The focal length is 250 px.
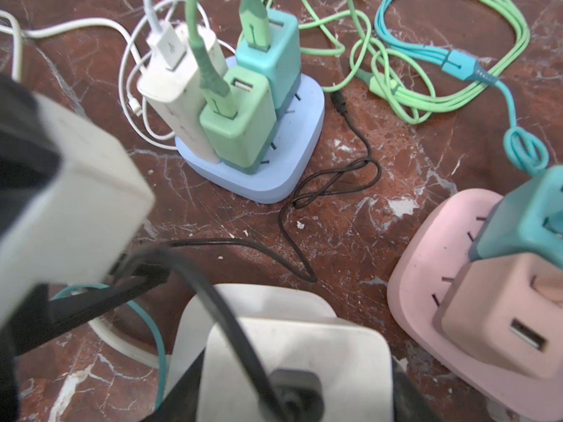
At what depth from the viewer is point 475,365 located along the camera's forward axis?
12.4 cm

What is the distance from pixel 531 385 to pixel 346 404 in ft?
0.41

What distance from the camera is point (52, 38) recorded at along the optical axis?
290mm

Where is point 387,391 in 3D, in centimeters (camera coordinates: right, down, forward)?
(3.0, 4.7, 6.8)

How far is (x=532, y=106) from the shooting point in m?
0.19

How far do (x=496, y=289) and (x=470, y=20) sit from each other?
0.25 m

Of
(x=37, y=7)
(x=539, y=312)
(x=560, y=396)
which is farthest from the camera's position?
(x=37, y=7)

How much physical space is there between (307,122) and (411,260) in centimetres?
11.1

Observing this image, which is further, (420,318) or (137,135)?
(137,135)

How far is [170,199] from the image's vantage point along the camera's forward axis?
0.21 m

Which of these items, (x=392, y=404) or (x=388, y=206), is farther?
(x=388, y=206)

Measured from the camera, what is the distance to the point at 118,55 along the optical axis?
0.27 metres

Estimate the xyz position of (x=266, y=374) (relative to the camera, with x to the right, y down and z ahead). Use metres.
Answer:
(-0.004, 0.042, 0.069)

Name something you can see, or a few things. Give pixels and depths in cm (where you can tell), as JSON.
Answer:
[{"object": "blue socket", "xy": [282, 158], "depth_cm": 17.4}, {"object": "black cable", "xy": [220, 303]}, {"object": "pink socket", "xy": [423, 264], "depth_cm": 14.2}]

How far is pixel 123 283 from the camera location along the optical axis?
0.504ft

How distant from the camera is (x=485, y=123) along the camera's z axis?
0.638ft

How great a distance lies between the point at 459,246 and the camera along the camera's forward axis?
0.14 m

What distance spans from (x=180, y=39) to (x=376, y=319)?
0.640 feet
